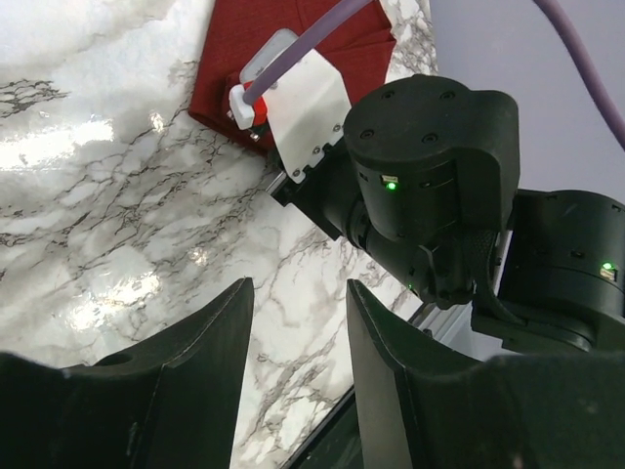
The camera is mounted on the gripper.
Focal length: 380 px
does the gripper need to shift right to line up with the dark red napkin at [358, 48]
yes
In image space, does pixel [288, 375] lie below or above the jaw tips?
below
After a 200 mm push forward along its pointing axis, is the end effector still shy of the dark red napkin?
yes
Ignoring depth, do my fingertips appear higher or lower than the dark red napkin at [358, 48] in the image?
lower
